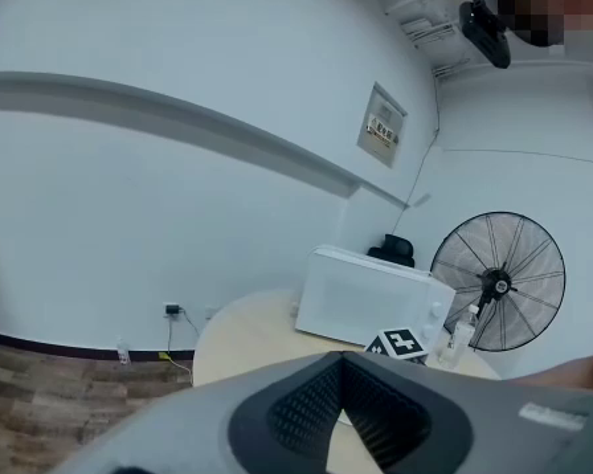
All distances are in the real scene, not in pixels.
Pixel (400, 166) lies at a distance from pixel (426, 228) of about 62 cm.
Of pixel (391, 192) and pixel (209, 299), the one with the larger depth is pixel (391, 192).
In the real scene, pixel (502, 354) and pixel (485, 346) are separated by 43 cm, point to point.
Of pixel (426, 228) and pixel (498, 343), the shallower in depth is pixel (498, 343).
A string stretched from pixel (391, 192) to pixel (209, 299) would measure 160 cm.
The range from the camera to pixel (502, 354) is 79 cm.
